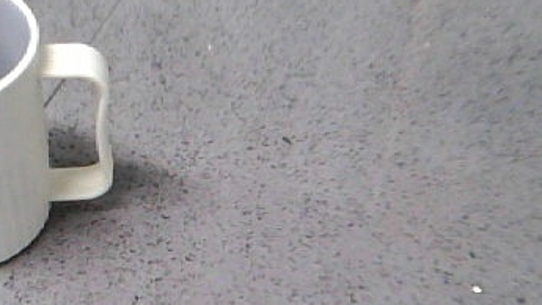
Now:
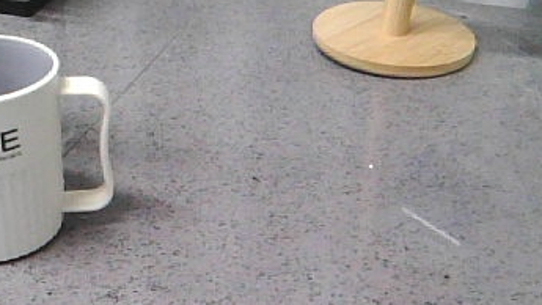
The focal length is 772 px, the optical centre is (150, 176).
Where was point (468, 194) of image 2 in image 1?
out of view
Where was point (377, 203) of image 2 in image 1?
[436, 181]
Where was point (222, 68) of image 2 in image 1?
out of view
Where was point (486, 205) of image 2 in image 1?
out of view
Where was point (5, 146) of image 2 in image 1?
out of view
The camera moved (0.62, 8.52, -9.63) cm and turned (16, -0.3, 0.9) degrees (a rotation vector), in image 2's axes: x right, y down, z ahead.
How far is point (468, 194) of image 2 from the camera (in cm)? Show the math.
In image 1: out of view, so can't triangulate
Depth ~ 45.5 cm
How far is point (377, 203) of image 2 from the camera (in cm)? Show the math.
In image 1: (436, 181)
Lens distortion: small
With the camera's turn undone = (436, 181) rotated by (-16, 0.3, -0.9) degrees = (454, 398)
Disparity in y = 398 - 203 = 195 px
Pixels from centre = 398 - 176 = 222 px
Depth = (focal length * move down - pixels from centre * move ahead) / disparity = (772 * 8.52 - 222 * (-9.63)) / 195 = (6577.44 - (-2137.86)) / 195 = 8715.3 / 195 = 44.7 cm
